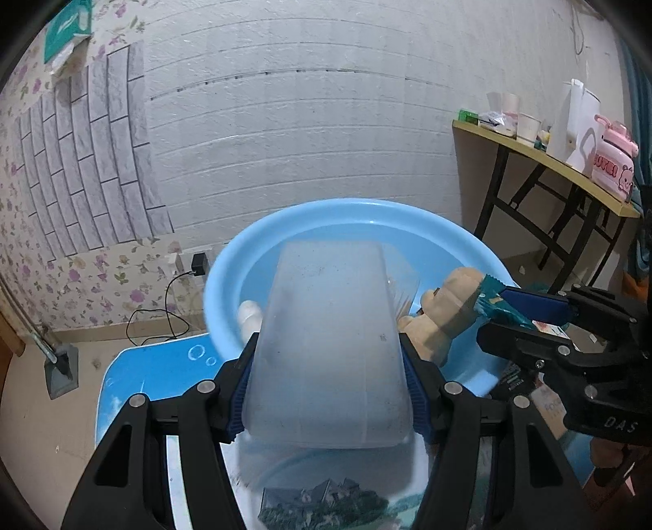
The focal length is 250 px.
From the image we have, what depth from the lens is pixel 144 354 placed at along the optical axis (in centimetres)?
22.0

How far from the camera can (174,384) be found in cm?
19.8

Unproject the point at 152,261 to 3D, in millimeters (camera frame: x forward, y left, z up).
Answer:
(674, 576, 37)

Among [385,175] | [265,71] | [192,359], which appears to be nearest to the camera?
[192,359]

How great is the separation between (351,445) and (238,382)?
4.5cm

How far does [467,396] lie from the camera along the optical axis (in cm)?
6.7

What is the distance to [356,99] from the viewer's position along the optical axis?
0.542 metres

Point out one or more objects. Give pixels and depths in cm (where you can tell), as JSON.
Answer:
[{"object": "frosted translucent plastic box", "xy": [326, 318], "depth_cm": 10.5}, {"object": "light blue basin", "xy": [310, 210], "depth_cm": 27.7}, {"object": "side table", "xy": [548, 161]}]

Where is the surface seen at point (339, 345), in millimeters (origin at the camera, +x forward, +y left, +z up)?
(96, -4, -29)

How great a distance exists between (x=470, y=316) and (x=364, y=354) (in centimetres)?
10.4

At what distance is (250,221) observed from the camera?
0.696 m

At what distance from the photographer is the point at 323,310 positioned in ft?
0.354

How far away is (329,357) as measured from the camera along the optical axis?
0.301ft

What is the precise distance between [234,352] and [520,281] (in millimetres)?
1535

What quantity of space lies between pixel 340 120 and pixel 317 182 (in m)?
0.187

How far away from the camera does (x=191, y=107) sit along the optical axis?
1.464 feet

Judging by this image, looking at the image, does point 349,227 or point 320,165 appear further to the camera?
point 320,165

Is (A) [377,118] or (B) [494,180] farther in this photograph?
(B) [494,180]
